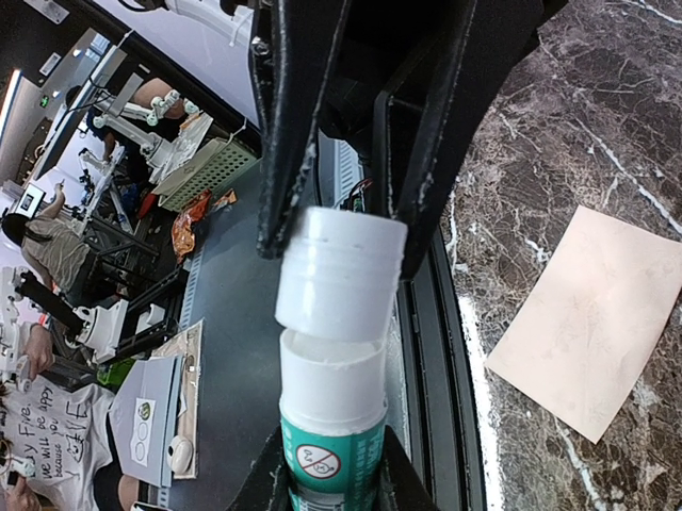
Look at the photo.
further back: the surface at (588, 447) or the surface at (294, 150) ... surface at (588, 447)
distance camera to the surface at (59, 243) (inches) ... 82.0
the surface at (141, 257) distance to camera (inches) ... 124.2
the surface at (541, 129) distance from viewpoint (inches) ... 12.6
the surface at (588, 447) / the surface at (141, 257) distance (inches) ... 140.6
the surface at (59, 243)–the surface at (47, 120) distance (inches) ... 133.1
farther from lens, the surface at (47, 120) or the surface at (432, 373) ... surface at (47, 120)
